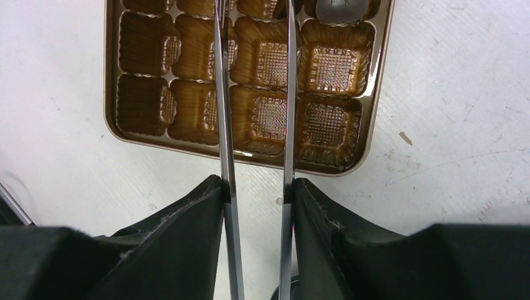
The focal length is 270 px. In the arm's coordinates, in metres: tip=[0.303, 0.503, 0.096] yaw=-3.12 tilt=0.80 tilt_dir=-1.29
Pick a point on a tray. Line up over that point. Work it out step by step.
Tray: at (160, 104)
Where the gripper would land: (283, 162)
Gap right in the picture ≈ -0.105 m
Gap up in the picture ≈ 0.048 m
Picture right, in the arm's axes = (cos(yaw), sin(yaw)) = (cos(-3.12), sin(-3.12)) = (-1.000, -0.022)
Picture up, in the arm's axes = (-sin(yaw), cos(yaw)) = (0.022, -1.000)
Move = gap right × picture right + gap up × picture up = -0.105 × (-1.000, -0.022) + 0.048 × (0.022, -1.000) = (0.106, -0.046) m
New position = tip + move = (0.303, 0.503) + (0.106, -0.046) = (0.409, 0.457) m
Length of the move = √(0.106² + (-0.046)²) = 0.116 m
Already lined up (within 0.02 m)? 0.116 ≥ 0.02, so no
